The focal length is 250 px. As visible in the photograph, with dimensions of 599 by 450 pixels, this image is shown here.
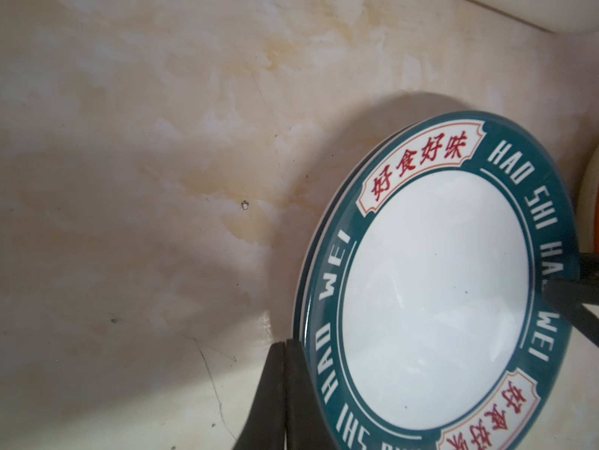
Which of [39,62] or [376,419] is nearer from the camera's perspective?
[39,62]

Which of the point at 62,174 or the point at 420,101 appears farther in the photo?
the point at 420,101

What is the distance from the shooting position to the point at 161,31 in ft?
0.294

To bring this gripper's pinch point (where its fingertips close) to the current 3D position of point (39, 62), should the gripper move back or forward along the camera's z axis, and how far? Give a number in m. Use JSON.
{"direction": "back", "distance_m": 0.019}

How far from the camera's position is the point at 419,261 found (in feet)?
0.445

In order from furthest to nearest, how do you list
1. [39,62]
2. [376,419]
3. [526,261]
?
1. [526,261]
2. [376,419]
3. [39,62]

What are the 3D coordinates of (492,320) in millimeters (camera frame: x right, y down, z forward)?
(114, 53, 161)

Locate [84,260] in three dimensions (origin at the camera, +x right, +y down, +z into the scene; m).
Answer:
(-0.080, 0.012, 0.088)

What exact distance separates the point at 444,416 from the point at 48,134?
22.2cm

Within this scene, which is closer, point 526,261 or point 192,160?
point 192,160

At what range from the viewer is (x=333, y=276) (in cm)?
10.9

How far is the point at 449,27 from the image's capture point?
0.465ft

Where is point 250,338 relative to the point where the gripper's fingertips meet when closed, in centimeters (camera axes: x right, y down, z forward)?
(-1.6, 0.1, 2.1)

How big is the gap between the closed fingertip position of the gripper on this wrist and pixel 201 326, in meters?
0.038

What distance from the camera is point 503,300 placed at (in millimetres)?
162

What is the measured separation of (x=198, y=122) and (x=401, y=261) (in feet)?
0.369

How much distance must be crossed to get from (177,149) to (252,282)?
0.204 feet

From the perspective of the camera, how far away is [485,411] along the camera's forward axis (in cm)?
15.6

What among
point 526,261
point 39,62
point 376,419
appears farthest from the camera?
point 526,261

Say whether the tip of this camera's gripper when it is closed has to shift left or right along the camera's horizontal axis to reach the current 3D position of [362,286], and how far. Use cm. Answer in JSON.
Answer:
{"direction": "right", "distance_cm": 3.7}

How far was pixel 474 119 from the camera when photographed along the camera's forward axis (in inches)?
4.75

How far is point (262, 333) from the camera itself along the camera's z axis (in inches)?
4.66

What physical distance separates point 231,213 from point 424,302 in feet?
0.362

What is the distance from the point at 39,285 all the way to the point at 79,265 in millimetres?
14

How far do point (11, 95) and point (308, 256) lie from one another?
0.382ft

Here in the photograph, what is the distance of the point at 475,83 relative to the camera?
0.502 ft

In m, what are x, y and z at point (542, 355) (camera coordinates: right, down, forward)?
(0.143, 0.072, 0.163)
